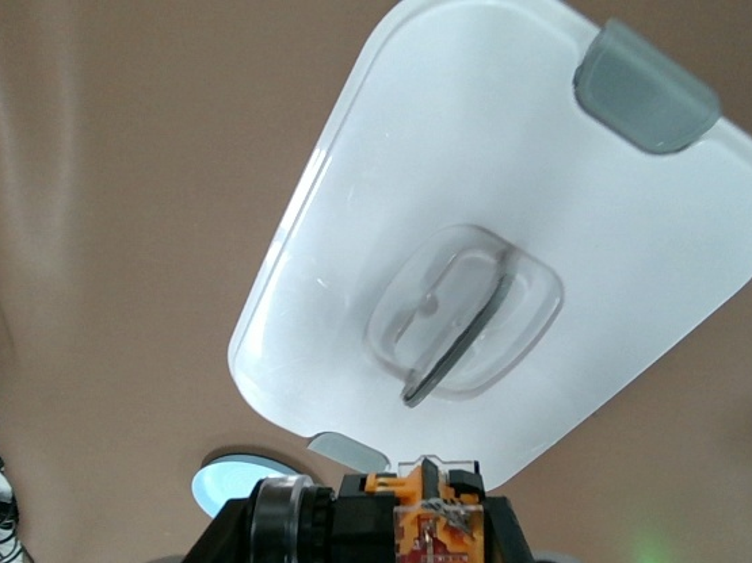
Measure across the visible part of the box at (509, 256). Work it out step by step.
Real size ~ 23.3 cm
Opposite edges: (311, 160), (679, 340)
Size in pixels = sqrt((679 - 311)**2 + (340 - 160)**2) = 410 px
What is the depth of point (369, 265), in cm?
30.5
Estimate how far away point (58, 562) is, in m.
0.963
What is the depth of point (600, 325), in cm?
30.7
